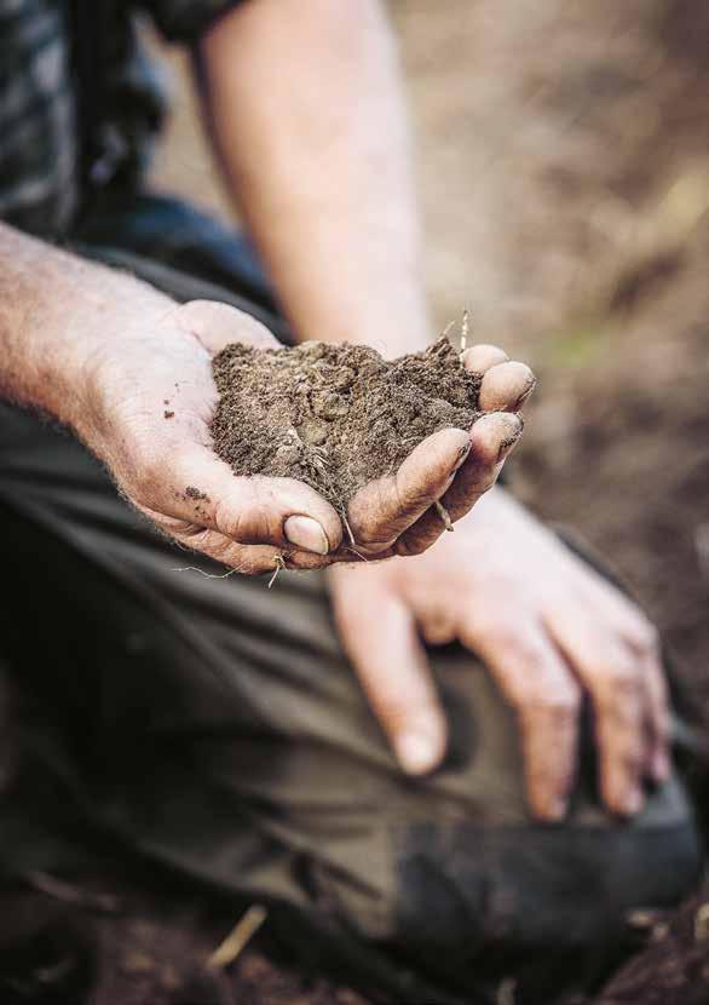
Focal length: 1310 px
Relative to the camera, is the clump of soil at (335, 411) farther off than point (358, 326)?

no

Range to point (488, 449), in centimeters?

I'd estimate 42.8 cm.

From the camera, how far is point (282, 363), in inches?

Approximately 18.6 in.

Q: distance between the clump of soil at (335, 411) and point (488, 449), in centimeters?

My estimate is 6.3 cm.

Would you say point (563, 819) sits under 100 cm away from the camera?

yes

